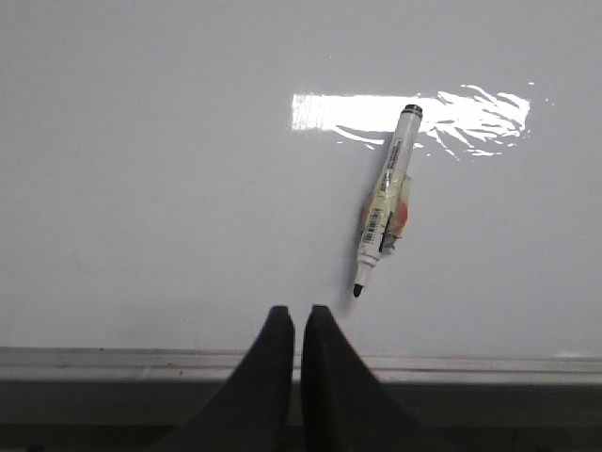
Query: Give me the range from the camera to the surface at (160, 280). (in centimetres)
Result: 29.3
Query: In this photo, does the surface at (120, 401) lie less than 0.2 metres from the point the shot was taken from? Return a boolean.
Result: false
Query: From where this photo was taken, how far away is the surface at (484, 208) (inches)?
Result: 12.9
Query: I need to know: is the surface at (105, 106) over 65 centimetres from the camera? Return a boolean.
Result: false
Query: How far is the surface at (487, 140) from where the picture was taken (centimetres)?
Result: 34.3
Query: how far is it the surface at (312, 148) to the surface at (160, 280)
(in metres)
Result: 0.136
